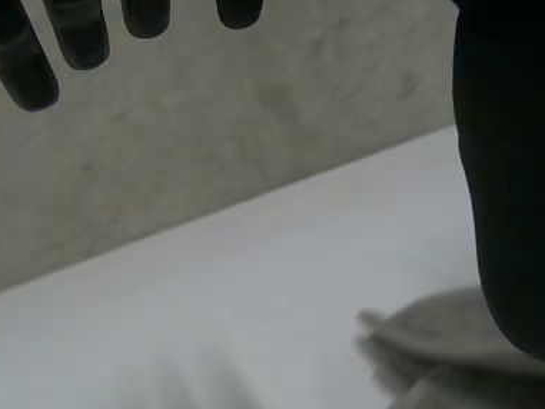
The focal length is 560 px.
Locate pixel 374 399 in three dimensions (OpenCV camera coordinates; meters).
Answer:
(0.049, 0.095, 0.267)

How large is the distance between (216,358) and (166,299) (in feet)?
0.430

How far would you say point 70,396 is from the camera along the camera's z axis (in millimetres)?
353

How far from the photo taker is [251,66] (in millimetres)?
676

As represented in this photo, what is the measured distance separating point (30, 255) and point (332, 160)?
383 millimetres

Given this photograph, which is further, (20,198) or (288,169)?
(288,169)

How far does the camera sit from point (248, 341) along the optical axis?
360mm

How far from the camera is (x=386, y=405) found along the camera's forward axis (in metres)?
0.260

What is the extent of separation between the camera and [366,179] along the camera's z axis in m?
0.639

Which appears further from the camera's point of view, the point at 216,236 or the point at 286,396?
the point at 216,236

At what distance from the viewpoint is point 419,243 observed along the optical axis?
1.410 ft

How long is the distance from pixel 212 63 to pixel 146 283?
281mm

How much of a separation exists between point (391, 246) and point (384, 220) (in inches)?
2.35

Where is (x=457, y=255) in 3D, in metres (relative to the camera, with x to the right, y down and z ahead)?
(0.129, 0.036, 0.394)

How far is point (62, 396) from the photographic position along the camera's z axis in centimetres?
35.7

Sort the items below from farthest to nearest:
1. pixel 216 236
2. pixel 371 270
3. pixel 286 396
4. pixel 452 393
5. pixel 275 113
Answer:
pixel 275 113 → pixel 216 236 → pixel 371 270 → pixel 286 396 → pixel 452 393

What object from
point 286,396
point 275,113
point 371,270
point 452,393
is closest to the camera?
point 452,393

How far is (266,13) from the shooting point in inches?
26.39

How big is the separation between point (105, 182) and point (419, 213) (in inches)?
13.96

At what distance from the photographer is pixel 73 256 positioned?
643 millimetres

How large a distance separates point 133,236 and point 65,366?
0.902 ft

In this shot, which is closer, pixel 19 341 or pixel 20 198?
pixel 19 341

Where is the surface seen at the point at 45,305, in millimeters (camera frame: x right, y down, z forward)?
(-223, 99, 539)
